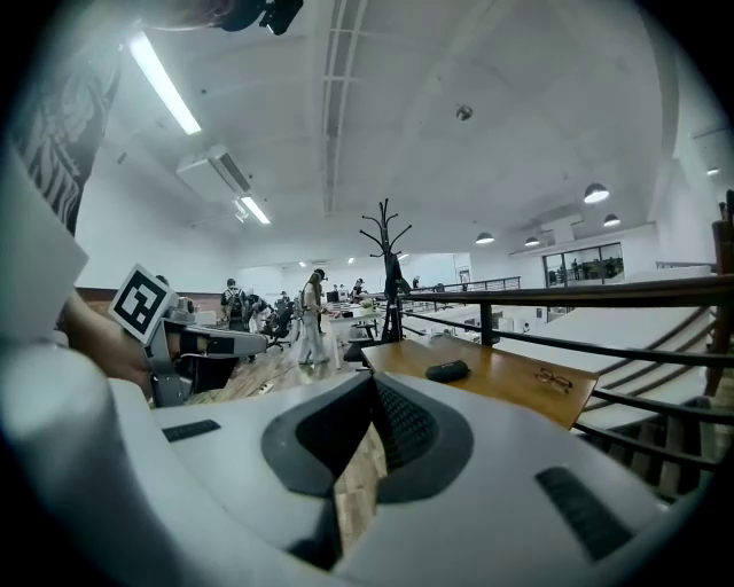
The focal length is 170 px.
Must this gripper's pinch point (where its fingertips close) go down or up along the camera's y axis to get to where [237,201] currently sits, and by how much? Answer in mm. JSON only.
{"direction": "up", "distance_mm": 1547}

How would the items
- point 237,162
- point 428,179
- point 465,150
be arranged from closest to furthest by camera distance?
point 237,162 → point 465,150 → point 428,179

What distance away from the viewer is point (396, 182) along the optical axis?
3.703 metres

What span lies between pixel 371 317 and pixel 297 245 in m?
3.419

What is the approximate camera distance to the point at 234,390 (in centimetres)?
175.3

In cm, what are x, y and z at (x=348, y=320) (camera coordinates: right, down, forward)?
(-34.6, 48.0, 245.1)

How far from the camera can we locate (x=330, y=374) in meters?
2.302

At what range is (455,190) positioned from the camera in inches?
155.96

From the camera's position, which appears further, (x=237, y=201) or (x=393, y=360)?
(x=237, y=201)

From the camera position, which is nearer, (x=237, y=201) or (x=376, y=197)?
(x=237, y=201)

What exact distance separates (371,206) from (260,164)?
9.668ft

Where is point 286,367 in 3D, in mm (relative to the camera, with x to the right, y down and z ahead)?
(-1460, 1365, 2610)

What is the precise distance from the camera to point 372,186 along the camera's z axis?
3767 millimetres

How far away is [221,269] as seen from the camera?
3816 millimetres

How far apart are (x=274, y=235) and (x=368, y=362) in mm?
4884

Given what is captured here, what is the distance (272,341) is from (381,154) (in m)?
4.567

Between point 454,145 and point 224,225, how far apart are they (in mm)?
5715

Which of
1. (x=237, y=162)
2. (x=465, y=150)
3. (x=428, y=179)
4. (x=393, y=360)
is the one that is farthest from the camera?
(x=428, y=179)

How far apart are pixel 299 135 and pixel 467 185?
3.884 meters

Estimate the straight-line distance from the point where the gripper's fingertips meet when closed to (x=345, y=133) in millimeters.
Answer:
3296

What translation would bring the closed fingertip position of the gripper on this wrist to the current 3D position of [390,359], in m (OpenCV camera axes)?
(0.105, 0.332, 0.772)

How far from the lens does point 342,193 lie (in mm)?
3879

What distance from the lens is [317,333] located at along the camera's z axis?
278.6cm

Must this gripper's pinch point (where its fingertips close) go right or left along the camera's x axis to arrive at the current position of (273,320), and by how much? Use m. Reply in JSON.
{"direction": "left", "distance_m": 2.283}

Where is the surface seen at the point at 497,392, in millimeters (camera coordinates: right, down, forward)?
(397, 336, 429)

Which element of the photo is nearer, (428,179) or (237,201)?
(237,201)

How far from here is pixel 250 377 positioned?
7.095ft
